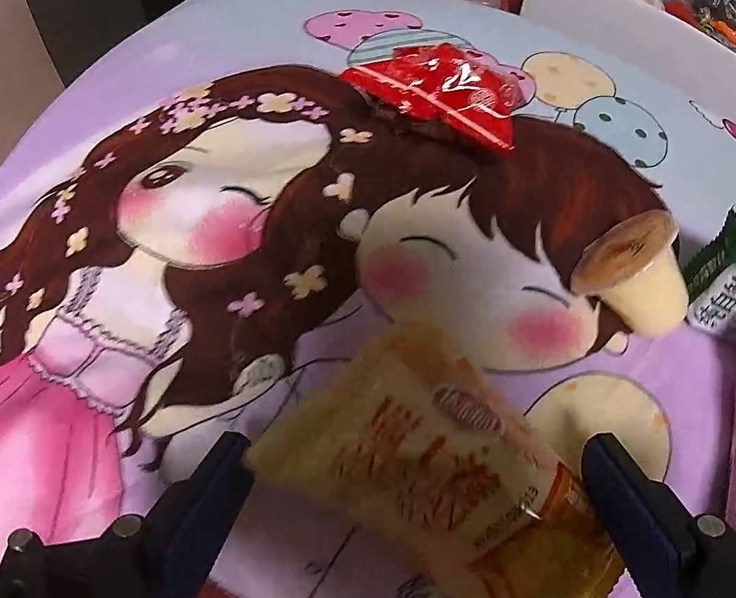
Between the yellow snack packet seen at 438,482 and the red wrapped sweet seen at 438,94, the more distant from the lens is the red wrapped sweet.
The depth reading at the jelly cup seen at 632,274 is 12 cm.
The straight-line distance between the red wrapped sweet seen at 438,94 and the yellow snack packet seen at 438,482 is 13 cm.
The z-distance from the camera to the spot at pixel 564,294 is 14 cm.
